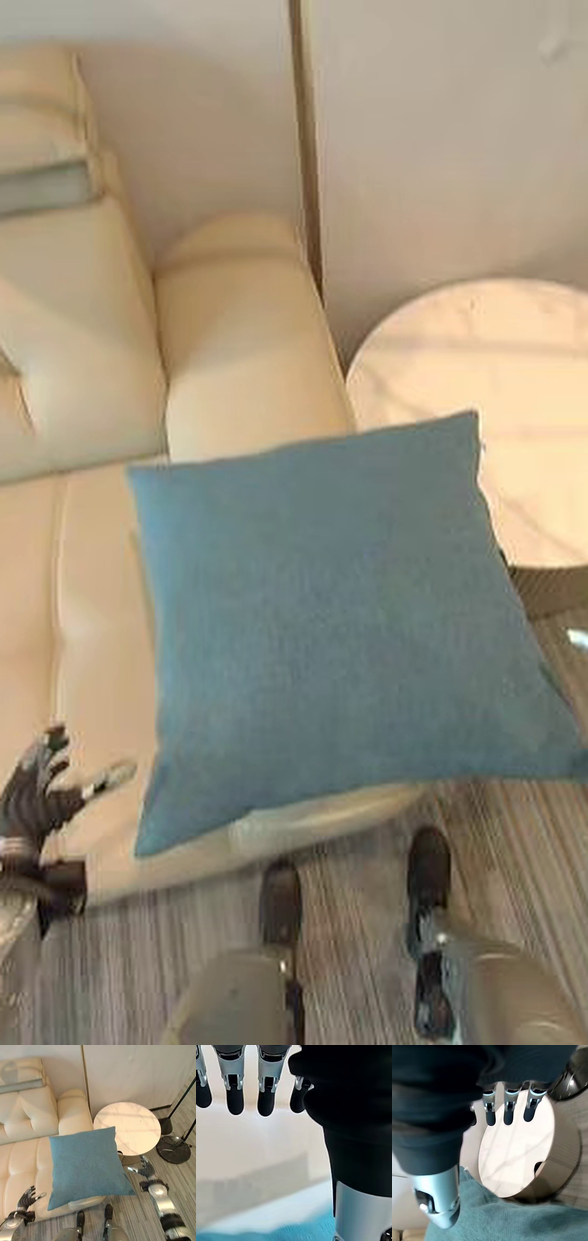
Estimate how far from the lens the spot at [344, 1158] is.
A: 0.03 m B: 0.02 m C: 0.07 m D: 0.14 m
C
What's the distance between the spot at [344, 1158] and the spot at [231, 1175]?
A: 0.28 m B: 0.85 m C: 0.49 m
A
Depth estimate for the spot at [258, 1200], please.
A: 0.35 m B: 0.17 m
A
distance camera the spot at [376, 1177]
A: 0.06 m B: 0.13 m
A
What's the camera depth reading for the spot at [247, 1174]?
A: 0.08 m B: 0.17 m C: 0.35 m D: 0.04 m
C
